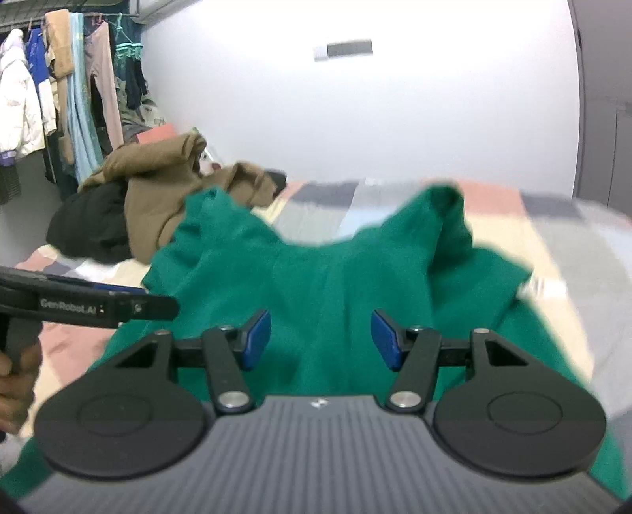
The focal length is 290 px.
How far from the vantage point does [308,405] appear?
0.183ft

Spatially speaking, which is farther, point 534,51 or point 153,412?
point 534,51

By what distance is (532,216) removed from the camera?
494mm

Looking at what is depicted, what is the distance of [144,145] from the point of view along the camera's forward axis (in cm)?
59.6

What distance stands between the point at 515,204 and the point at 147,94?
2429 millimetres

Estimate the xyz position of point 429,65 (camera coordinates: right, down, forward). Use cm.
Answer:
(59.7, -97.9, 131.1)

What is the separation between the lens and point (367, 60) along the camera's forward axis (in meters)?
1.39

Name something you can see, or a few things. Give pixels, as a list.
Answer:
- sweater [316,277]

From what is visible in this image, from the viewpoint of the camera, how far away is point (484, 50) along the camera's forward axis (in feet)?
3.83

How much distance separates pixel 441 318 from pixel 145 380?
0.27 m

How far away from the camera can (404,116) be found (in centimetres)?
149.0

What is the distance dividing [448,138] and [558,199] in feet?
3.55

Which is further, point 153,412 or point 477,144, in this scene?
point 477,144

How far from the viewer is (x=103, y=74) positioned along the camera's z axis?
1.15 m

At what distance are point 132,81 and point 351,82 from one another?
54.83 inches

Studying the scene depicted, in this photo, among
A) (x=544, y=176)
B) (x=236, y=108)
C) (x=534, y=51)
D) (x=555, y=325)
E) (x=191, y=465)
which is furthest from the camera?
(x=236, y=108)

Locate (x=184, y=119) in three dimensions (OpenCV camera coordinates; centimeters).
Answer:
(-100.5, -93.0, 187.6)

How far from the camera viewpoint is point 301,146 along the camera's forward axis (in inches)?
68.84
